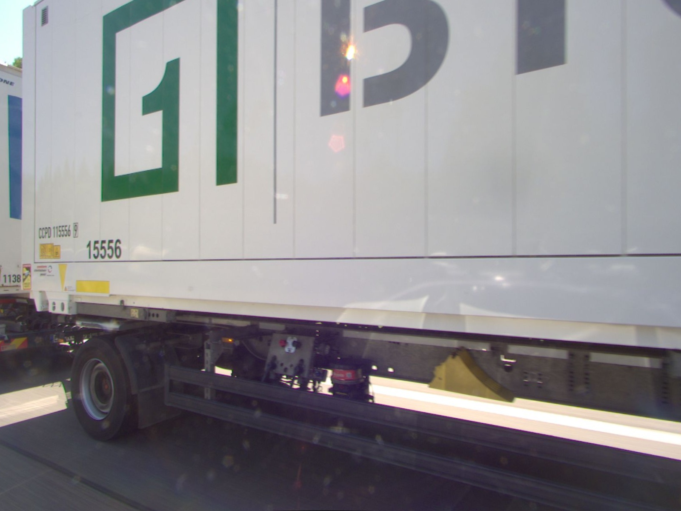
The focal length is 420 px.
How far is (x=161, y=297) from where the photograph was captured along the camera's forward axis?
3028 millimetres

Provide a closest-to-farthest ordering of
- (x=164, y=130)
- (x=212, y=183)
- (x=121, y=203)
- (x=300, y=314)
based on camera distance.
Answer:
1. (x=300, y=314)
2. (x=212, y=183)
3. (x=164, y=130)
4. (x=121, y=203)

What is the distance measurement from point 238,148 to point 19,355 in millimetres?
4126

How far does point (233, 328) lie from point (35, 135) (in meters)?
3.91

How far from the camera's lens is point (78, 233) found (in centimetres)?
355

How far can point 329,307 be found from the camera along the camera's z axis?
237cm

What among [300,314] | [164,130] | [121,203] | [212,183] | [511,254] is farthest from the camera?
[121,203]

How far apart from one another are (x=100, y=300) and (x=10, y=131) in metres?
2.91

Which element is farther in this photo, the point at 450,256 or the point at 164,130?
the point at 164,130

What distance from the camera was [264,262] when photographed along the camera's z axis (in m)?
2.58

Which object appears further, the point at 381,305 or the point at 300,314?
the point at 300,314

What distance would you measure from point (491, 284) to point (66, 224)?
366cm

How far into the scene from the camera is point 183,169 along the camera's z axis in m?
2.96

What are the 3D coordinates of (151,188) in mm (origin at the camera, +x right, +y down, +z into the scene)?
(-1449, -497, 3144)

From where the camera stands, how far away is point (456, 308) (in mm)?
2039

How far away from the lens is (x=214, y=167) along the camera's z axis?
280cm

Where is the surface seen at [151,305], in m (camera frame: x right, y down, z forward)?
(-1.48, 0.37, 3.19)

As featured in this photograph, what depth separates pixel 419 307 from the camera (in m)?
2.12

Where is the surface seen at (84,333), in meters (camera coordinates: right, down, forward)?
(-3.34, 0.97, 5.28)

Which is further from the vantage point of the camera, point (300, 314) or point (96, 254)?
point (96, 254)

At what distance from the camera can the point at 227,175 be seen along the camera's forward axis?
2.73m

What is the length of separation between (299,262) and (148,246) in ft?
4.56

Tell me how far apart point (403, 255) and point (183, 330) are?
192 cm
